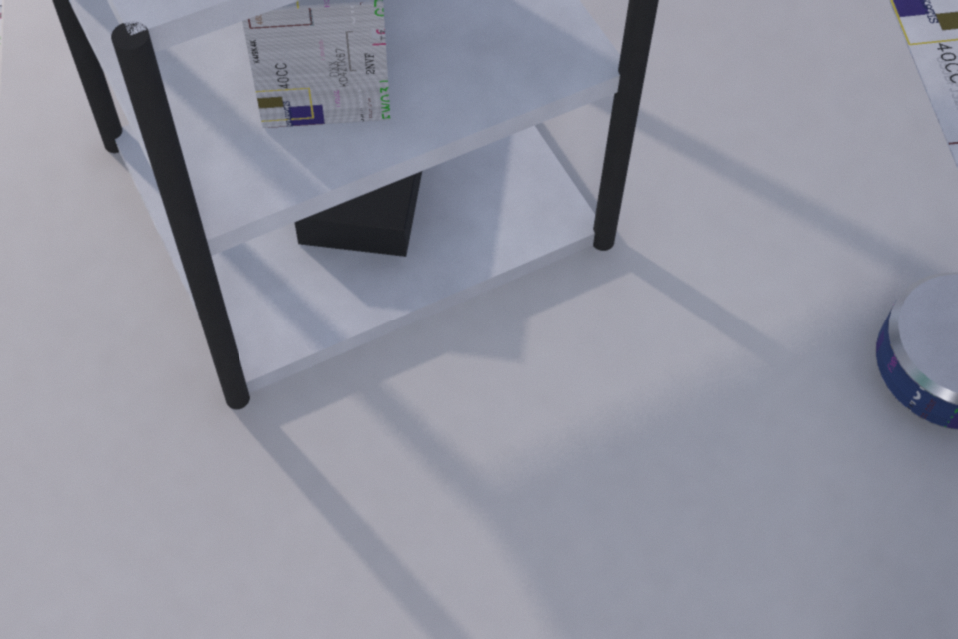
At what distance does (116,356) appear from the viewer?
2.464 feet

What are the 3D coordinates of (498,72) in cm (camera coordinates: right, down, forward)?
(1.0, -12.1, 66.5)

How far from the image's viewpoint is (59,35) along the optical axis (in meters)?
0.87

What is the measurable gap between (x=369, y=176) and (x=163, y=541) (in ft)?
0.73

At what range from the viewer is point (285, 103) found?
2.067 ft

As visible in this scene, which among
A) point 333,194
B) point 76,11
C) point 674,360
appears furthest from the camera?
point 674,360

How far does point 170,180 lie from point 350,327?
0.21m

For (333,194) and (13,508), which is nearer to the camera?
(333,194)

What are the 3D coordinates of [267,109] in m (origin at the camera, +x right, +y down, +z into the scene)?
(-0.099, -0.098, 0.632)

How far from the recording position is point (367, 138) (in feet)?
2.11

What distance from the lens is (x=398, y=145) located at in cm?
64.1

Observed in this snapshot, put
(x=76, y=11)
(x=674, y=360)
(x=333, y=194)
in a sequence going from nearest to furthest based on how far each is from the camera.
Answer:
(x=333, y=194)
(x=76, y=11)
(x=674, y=360)

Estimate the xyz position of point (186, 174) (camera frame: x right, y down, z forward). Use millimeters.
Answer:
(-122, -60, 562)

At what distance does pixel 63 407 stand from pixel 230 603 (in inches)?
5.85

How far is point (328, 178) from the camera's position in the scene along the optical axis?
63.0 cm

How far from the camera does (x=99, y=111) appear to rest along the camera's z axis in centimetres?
78.9

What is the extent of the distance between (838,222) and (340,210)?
11.66 inches

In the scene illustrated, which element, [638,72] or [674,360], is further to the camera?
[674,360]

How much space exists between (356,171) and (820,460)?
0.971ft

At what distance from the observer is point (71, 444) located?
0.72 meters

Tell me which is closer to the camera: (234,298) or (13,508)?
(13,508)

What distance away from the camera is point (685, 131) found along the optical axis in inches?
33.03

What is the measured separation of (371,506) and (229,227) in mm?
177
